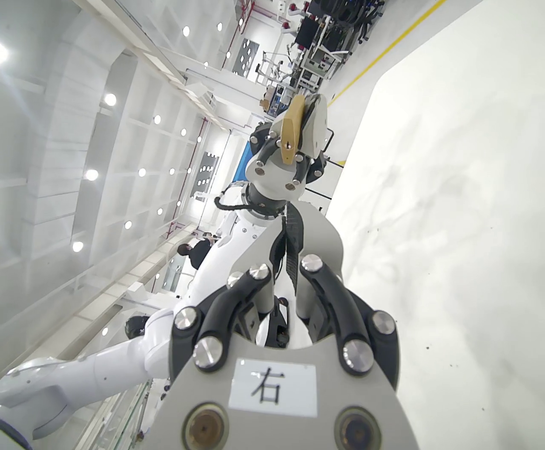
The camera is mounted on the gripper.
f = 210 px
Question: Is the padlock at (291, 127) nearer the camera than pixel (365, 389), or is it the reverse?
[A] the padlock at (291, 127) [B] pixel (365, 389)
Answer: B

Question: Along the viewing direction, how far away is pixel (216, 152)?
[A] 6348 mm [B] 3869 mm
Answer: A

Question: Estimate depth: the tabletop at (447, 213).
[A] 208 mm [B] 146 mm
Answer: A

